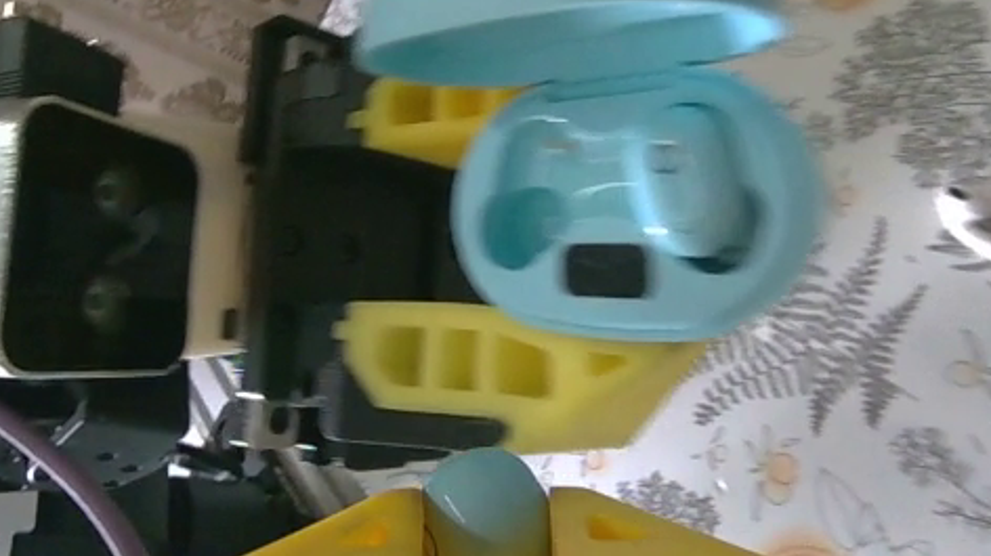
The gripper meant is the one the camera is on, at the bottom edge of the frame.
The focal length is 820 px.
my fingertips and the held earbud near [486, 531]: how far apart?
0.3in

